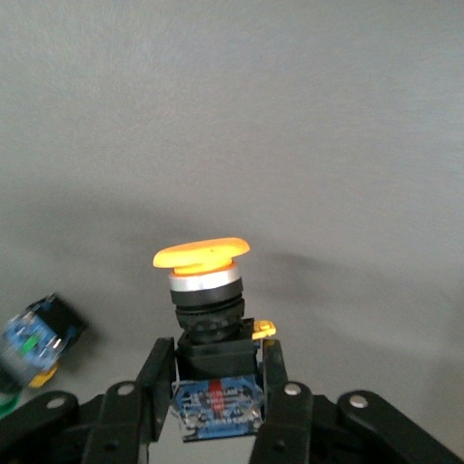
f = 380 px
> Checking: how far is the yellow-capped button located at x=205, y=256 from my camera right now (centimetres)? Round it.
Roughly 14 cm.
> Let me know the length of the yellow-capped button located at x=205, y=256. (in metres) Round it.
It measures roughly 0.04 m.
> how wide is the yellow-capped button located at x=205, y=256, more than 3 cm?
no
